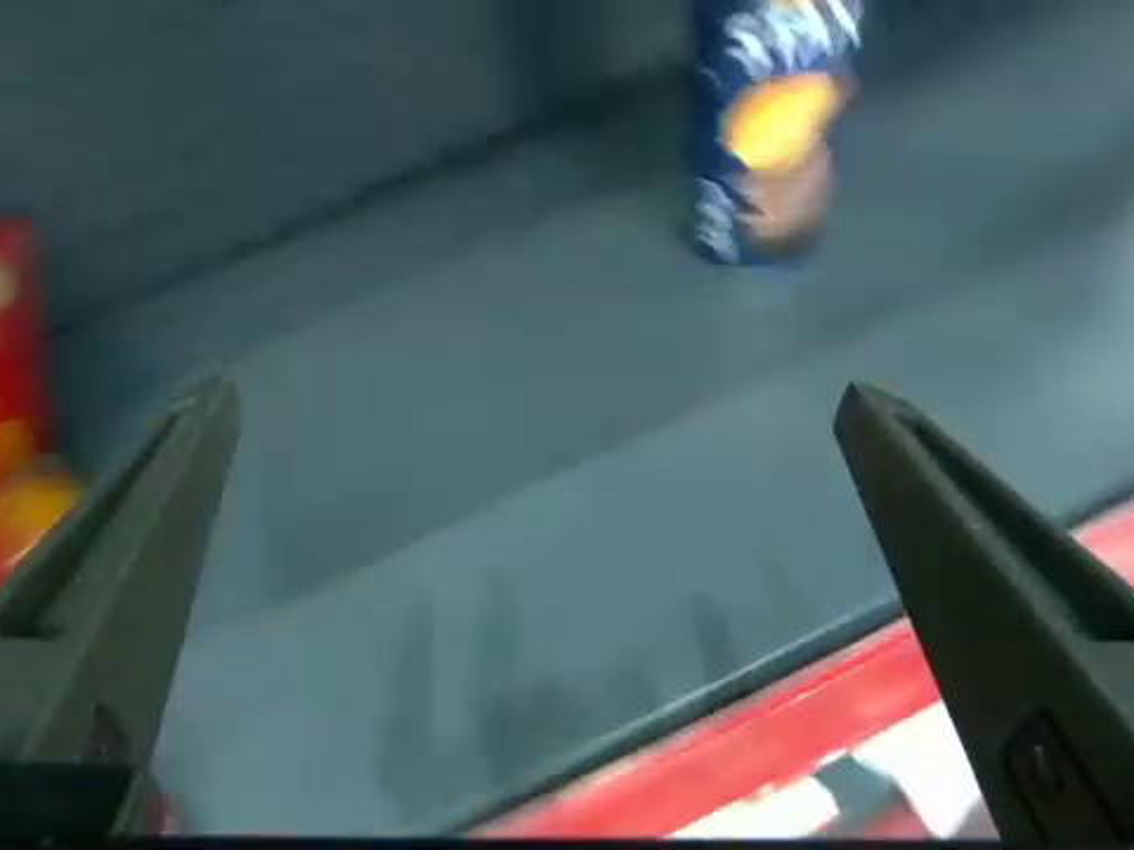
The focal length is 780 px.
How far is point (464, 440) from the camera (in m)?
0.367
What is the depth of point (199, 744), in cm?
29.4
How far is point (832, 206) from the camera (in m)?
0.427
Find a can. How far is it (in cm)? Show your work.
Position in the image: (778, 46)
Opposite edges: (695, 132), (828, 132)
Size in the image = 828 − 695 = 133 px
Physical size ≈ 5.7 cm
Depth = focal length × physical size / size in the image = 780 × 5.7 / 133 = 33.4 cm
